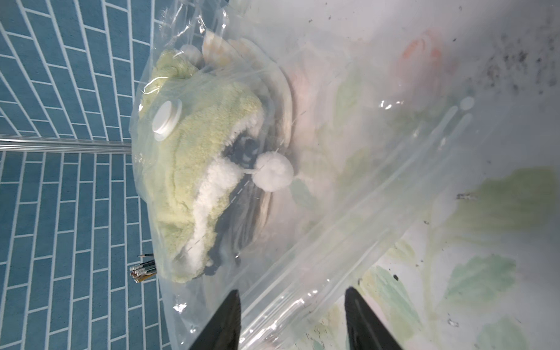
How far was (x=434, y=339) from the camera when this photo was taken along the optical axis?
139mm

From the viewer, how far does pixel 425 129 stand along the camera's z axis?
0.14 metres

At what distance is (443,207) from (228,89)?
0.23 meters

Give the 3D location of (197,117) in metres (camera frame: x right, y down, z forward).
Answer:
(-0.093, -0.060, 0.236)

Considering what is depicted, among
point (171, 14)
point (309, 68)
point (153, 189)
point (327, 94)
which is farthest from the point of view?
point (171, 14)

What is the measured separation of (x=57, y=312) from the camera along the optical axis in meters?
0.57

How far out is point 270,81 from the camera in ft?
0.94

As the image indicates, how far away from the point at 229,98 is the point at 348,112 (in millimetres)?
130

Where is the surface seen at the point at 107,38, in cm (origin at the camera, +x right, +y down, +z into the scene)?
(-38.8, -28.6, 48.1)

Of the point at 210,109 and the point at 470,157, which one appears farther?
the point at 210,109

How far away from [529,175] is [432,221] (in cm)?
5.3

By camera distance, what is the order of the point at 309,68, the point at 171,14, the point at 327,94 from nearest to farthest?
1. the point at 327,94
2. the point at 309,68
3. the point at 171,14

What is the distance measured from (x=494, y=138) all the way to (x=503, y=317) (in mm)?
94

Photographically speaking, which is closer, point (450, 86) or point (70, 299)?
point (450, 86)

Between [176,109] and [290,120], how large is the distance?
0.13 metres

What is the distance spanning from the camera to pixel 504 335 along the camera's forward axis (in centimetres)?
11.1

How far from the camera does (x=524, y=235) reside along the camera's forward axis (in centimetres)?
10.5

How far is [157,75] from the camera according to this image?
0.37m

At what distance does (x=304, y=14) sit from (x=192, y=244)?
296mm

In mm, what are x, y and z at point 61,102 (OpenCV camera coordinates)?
(-601, -186, 588)

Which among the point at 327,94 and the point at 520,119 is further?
the point at 327,94

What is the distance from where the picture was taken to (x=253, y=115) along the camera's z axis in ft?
0.76

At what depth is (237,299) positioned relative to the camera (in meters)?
0.09
